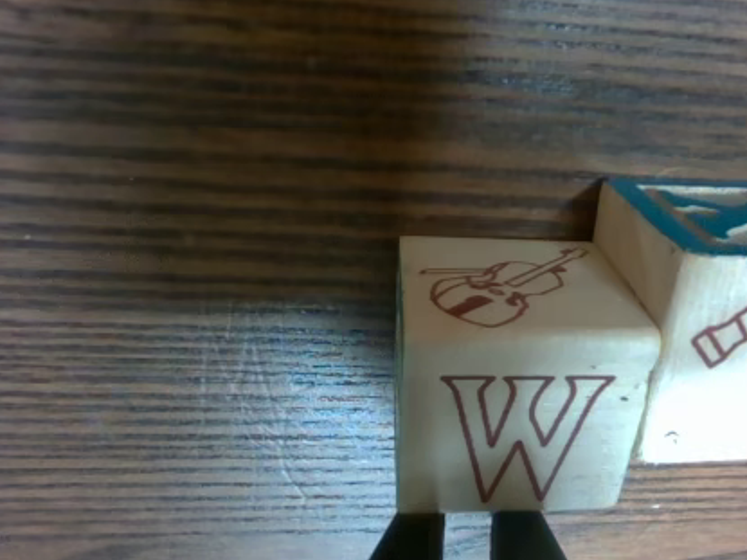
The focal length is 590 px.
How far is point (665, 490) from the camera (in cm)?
12.4
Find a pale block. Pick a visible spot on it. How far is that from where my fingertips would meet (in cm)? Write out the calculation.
Where the fingertips would meet: pixel (452, 515), depth ≈ 9.5 cm
Pale block: pixel (526, 332), depth ≈ 6.6 cm
Forward = object depth - fingertip depth = 6.6 - 9.5 = -2.9 cm
Right of the fingertips ≈ 0.9 cm
Down from the fingertips ≈ -3.1 cm
Straight-line distance = sqrt(forward^2 + right^2 + down^2) = sqrt((-2.9)^2 + 0.9^2 + (-3.1)^2) = 4.3 cm
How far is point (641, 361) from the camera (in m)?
0.069
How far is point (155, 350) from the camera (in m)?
0.095
